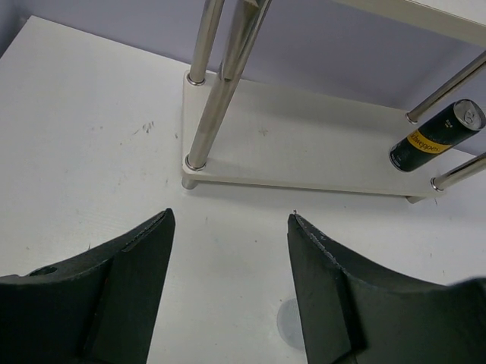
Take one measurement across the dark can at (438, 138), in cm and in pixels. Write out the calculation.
Real span ≈ 5.4 cm
Endpoints: (428, 121), (445, 150)
Apparent span = sqrt((445 - 428)^2 + (150 - 121)^2) = 34 px
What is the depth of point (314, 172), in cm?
48.3
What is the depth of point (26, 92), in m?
0.459
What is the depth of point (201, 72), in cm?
47.2
